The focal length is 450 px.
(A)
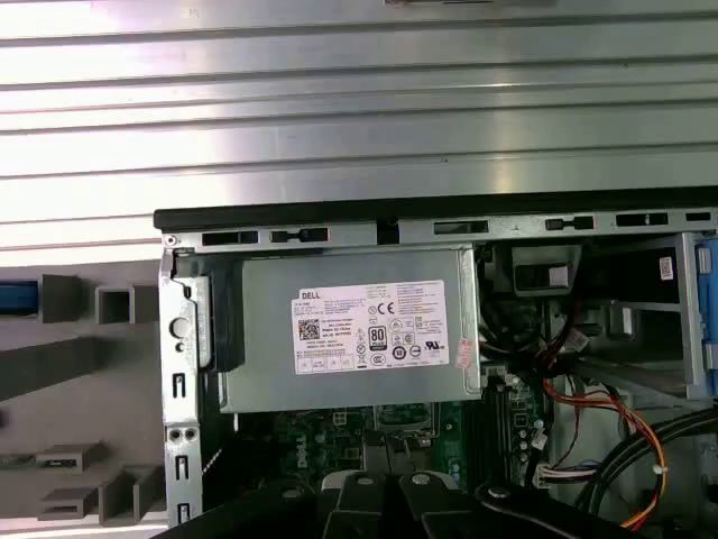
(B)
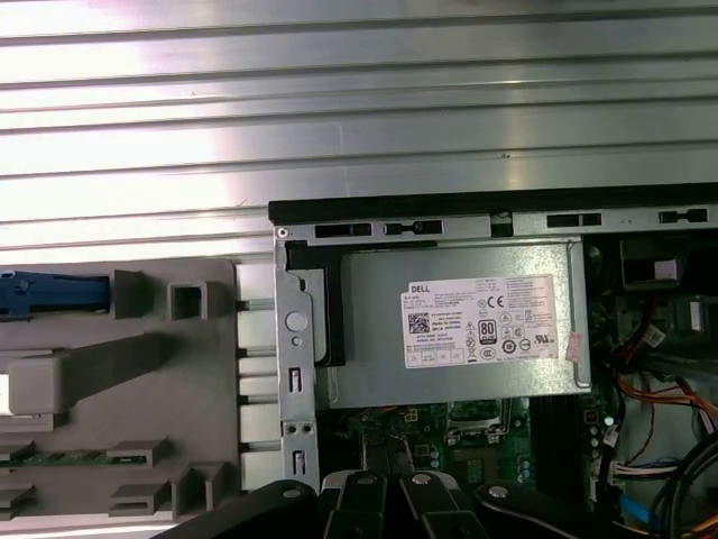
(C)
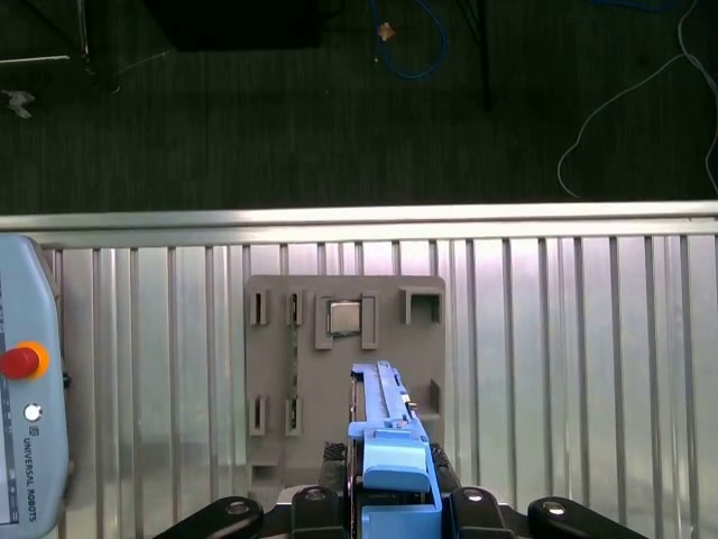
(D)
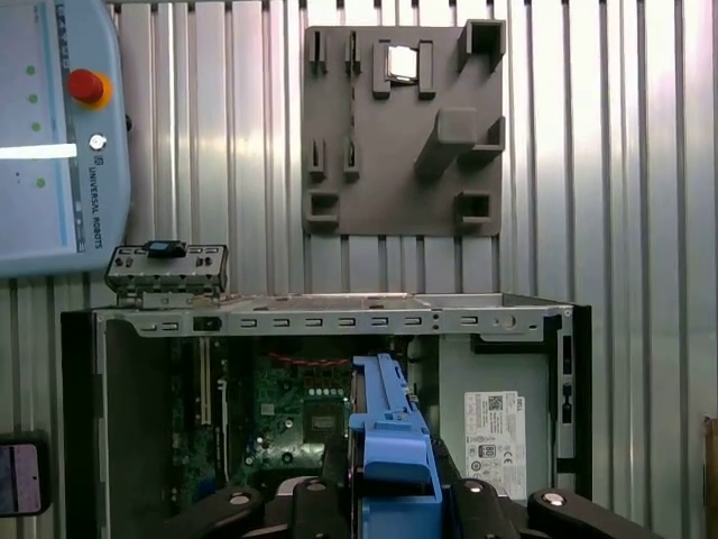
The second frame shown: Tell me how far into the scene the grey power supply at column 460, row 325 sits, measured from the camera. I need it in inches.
8.7 in
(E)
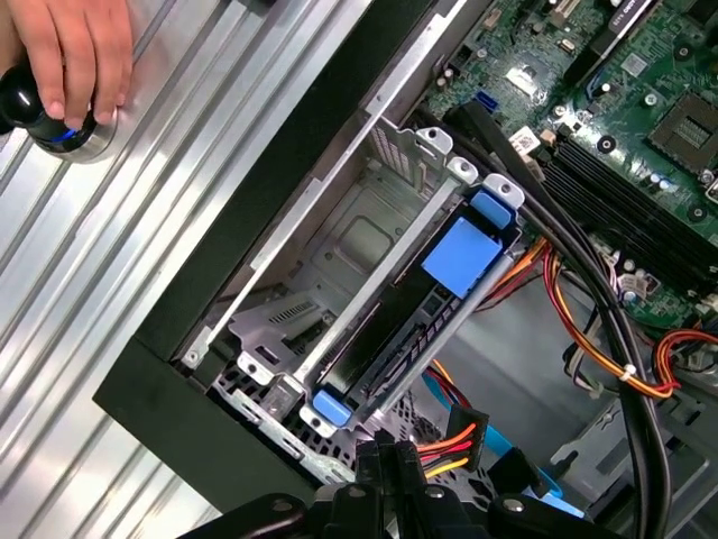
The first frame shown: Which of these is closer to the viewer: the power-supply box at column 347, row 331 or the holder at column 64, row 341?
the power-supply box
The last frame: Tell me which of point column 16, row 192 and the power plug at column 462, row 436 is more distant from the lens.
point column 16, row 192
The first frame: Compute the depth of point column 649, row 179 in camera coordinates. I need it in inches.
15.3 in
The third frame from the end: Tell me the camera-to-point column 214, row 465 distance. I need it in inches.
18.3 in
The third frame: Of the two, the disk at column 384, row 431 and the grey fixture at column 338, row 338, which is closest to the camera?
the disk
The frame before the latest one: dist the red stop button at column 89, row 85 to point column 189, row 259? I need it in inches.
8.4 in
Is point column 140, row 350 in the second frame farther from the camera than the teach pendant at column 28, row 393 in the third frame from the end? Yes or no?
no
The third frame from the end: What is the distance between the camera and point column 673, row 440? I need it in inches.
18.9 in
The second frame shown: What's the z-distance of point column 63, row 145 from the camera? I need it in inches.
14.9 in
